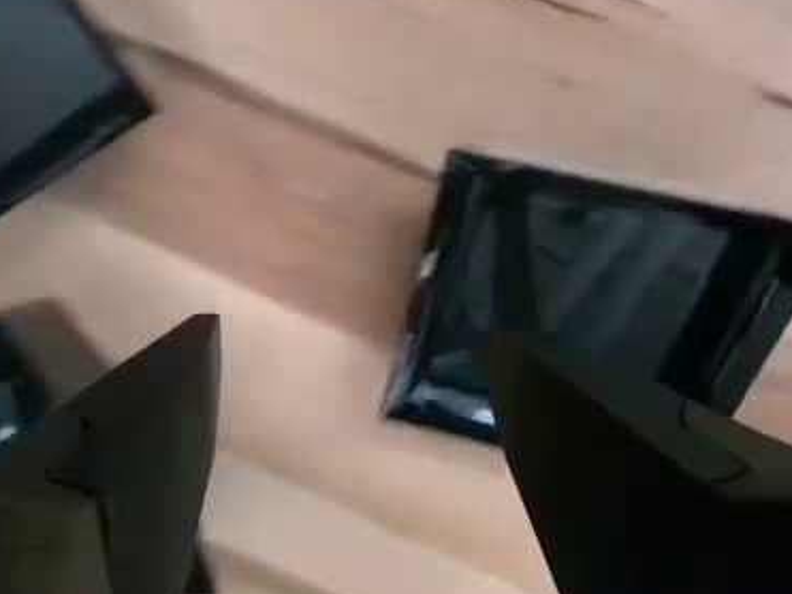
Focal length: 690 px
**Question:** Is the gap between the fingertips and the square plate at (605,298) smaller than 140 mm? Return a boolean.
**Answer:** true

